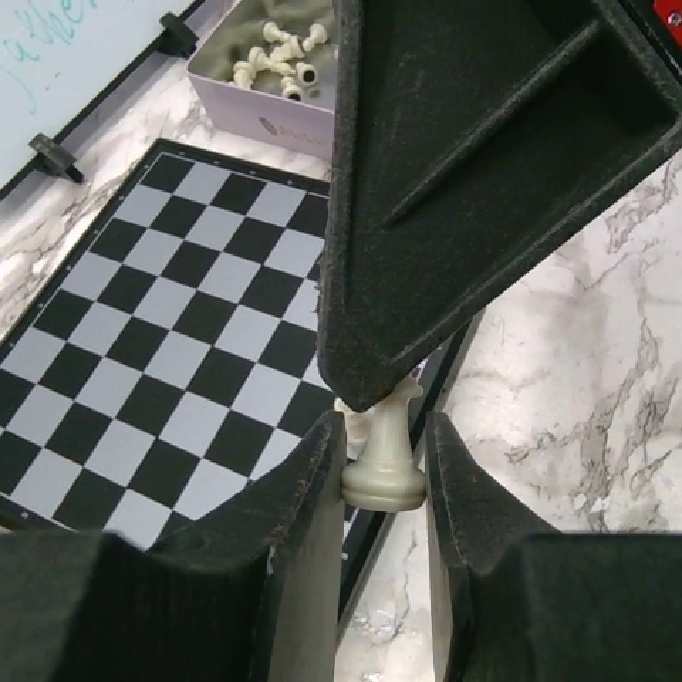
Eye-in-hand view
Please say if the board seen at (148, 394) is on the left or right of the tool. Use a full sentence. The board seen at (148, 394) is positioned to the gripper's left.
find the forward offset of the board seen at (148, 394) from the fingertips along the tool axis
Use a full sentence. The forward offset of the board seen at (148, 394) from the gripper's fingertips along the tool axis is 13.6 cm.
